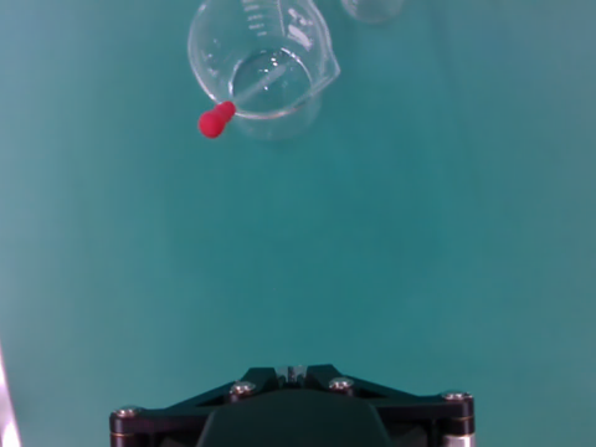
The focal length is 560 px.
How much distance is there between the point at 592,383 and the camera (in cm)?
44.2

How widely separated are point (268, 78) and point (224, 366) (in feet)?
0.77

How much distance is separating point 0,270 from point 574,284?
1.513 feet

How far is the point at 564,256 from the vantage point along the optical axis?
1.457 feet

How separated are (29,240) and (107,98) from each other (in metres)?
0.13

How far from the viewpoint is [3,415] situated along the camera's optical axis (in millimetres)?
459

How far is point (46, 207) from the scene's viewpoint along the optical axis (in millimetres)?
459

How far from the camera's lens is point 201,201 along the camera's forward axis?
1.490 feet

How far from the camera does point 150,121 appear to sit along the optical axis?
456 millimetres

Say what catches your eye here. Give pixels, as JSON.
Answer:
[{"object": "larger beaker", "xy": [258, 68]}]

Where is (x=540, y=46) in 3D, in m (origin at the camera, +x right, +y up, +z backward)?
(0.191, 0.139, -0.446)

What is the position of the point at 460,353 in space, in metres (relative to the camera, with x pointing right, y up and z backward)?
(0.129, -0.103, -0.445)

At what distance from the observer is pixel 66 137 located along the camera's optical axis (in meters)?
0.46

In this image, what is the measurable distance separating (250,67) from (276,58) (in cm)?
2.2

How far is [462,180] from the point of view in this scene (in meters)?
0.45
